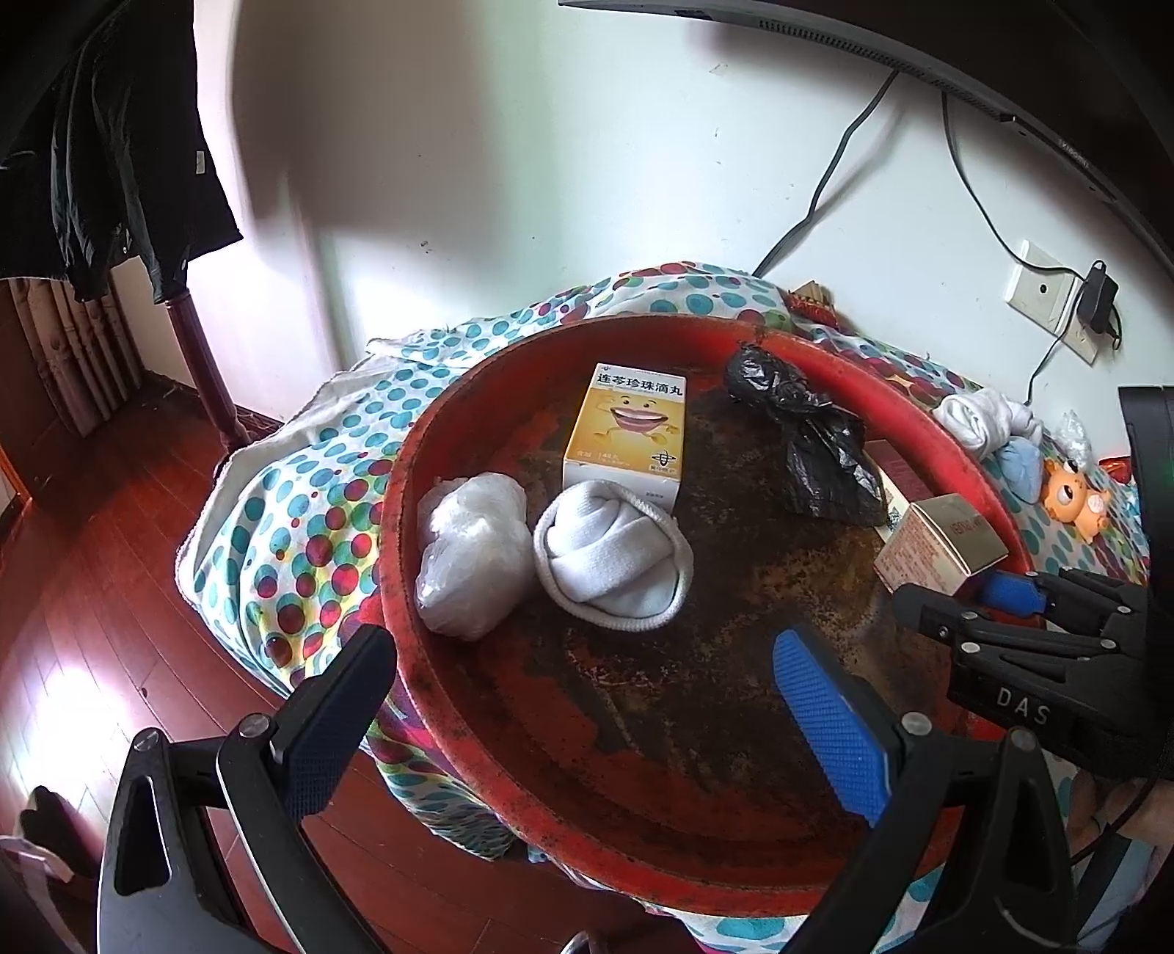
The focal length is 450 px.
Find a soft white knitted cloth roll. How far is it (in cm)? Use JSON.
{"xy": [613, 558], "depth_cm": 14.1}
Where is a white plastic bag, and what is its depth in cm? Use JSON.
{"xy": [470, 525], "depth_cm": 15.1}
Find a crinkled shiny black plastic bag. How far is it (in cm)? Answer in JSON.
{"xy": [829, 478], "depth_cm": 20.9}
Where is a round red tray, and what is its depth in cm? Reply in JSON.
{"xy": [654, 759], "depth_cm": 13.4}
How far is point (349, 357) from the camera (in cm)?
76.5
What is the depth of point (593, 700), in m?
0.149
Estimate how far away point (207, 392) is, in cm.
65.4
